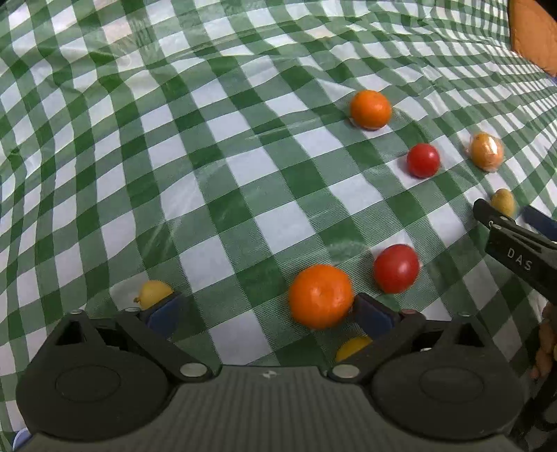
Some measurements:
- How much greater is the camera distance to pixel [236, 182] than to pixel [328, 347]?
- 4.7 cm
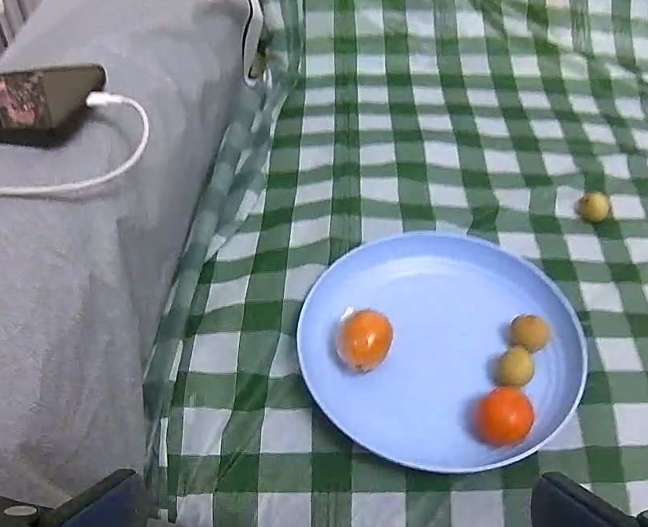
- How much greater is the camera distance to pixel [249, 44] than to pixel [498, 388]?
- 23.5 cm
